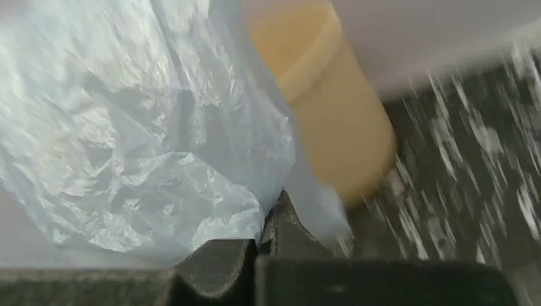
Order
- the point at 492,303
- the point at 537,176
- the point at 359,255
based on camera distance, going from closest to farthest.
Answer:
the point at 492,303 → the point at 537,176 → the point at 359,255

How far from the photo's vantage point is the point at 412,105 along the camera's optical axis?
71.0 cm

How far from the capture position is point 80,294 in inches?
1.28

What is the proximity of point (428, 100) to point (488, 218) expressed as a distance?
0.851ft

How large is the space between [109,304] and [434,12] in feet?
2.379

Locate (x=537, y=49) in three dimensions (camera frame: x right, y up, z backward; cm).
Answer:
(41.0, 15.8, -62.0)

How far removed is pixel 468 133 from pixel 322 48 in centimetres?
26.6

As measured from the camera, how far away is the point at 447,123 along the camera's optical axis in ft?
2.079

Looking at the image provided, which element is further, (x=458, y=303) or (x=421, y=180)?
(x=421, y=180)

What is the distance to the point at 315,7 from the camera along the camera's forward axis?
0.589m

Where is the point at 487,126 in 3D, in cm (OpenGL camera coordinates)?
(31.1, 3.8, -58.5)

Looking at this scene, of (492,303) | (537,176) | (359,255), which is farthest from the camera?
(359,255)

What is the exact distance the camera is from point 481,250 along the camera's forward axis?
0.477 meters

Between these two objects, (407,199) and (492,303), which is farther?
(407,199)

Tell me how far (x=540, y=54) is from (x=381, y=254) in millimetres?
389

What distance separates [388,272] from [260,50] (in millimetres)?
675

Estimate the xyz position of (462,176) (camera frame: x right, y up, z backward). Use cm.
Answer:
(26.0, -3.2, -55.7)

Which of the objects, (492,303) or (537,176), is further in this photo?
(537,176)

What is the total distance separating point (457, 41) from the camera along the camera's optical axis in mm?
687

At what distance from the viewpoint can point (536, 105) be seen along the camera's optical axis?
1.833 ft

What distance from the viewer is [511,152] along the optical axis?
0.537m

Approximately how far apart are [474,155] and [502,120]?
0.068 metres

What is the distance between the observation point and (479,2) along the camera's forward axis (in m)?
0.632
